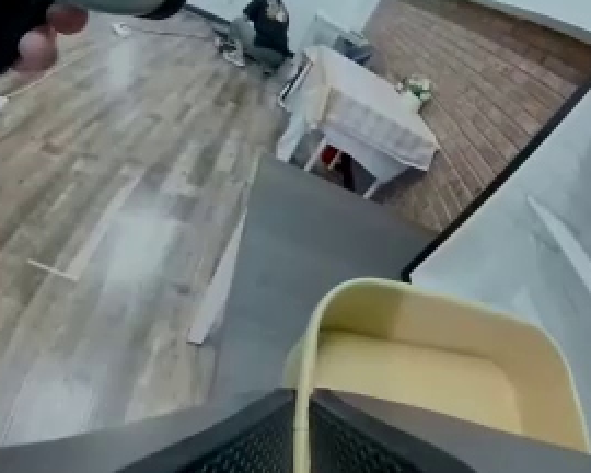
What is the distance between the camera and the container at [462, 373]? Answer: 15.7cm.
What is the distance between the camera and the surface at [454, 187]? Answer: 129.8cm.
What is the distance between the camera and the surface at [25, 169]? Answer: 122.0cm.
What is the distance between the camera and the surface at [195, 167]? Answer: 177.3cm.
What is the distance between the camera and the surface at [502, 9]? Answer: 120.4cm.
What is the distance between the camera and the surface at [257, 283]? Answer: 45.1cm.
